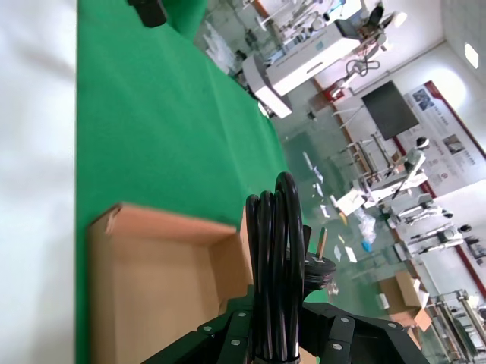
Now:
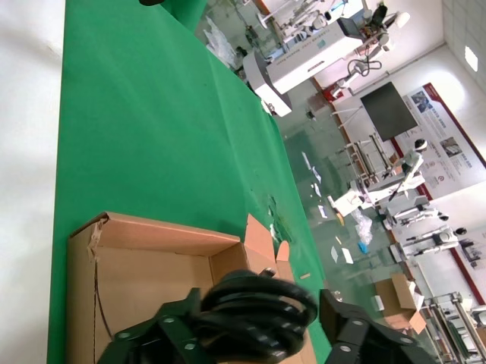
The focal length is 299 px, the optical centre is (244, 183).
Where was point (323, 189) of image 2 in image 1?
[326, 188]
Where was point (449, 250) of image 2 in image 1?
[454, 248]
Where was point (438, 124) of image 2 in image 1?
[440, 122]
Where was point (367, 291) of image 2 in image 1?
[371, 290]
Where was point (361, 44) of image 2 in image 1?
[358, 44]
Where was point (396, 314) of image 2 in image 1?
[401, 312]
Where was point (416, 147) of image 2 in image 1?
[418, 145]
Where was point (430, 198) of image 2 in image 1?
[433, 196]
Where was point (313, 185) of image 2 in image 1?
[315, 185]
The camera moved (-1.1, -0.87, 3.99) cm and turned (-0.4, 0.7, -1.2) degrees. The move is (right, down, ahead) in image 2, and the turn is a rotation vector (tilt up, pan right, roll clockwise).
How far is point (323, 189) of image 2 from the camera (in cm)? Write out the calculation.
Same point in image 1: (326, 188)
Lens distortion: small
With the camera's turn undone = (326, 188) rotated by (0.4, -0.7, 1.2) degrees = (322, 188)
Disparity in x = 322 - 323 = -1 px, too small to triangulate
Depth by eye: about 391.2 cm
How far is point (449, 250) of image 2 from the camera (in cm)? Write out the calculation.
Same point in image 1: (454, 248)
Lens distortion: small
With the camera's turn undone = (454, 248) rotated by (0.4, -0.7, 1.2) degrees = (447, 250)
Disparity in x = 447 - 449 = -2 px, too small to triangulate
Depth by eye: about 581.1 cm
